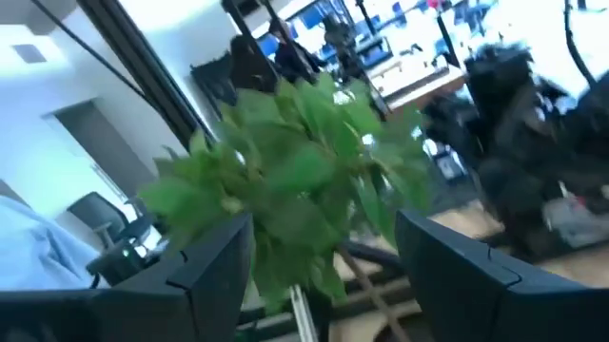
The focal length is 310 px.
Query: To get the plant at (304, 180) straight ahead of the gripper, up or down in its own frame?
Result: Move down.
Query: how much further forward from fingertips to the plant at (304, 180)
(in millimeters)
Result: 105 mm.
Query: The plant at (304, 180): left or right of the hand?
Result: Pretty sure it's left.
